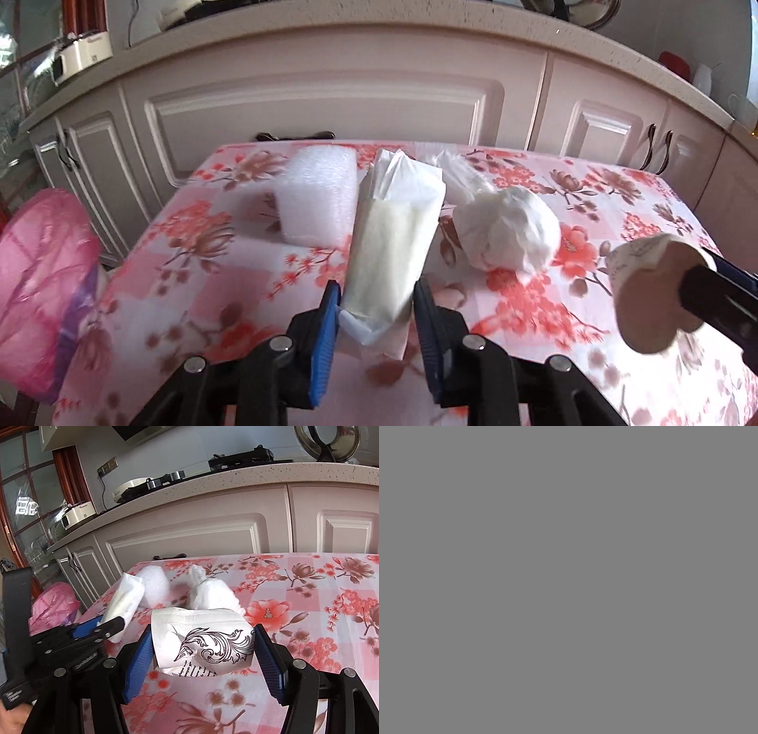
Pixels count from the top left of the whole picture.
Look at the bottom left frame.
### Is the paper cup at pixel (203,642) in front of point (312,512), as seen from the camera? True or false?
true

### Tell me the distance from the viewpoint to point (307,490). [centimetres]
Its depth is about 28.8 centimetres.

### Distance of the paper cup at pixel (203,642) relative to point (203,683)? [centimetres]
They're about 12.3 centimetres apart.

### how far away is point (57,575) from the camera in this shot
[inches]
It's 52.0 inches away.

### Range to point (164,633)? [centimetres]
Close to 10.7 centimetres.

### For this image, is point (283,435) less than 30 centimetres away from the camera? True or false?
false

